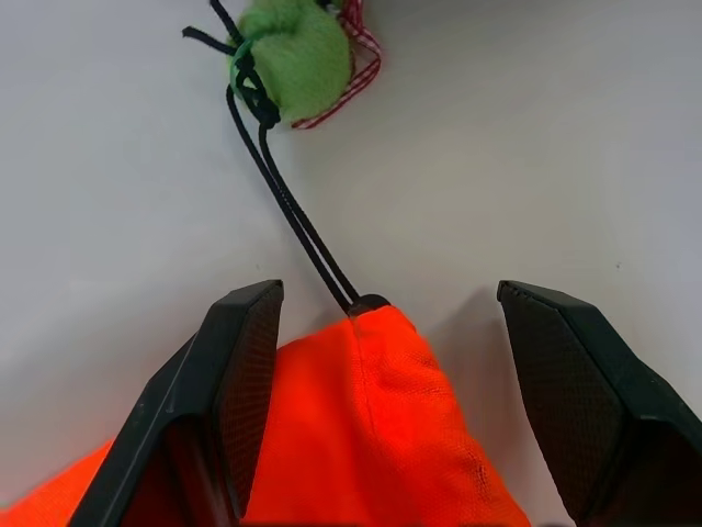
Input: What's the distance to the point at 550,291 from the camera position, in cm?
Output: 9.4
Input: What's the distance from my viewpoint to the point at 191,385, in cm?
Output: 6.2
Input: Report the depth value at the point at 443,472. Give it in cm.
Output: 7.7
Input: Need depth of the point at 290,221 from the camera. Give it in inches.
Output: 4.8
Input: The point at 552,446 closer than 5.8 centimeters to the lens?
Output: no
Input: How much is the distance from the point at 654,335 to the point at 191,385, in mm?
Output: 102
